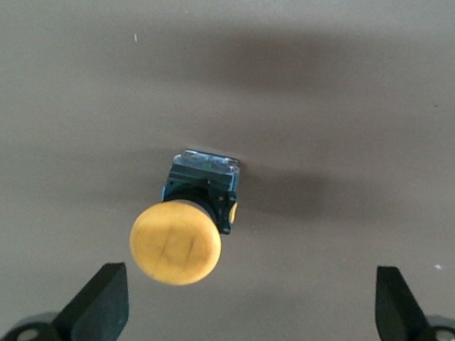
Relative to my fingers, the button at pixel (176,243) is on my left.
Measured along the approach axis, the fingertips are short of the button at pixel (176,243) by 1.6 cm.
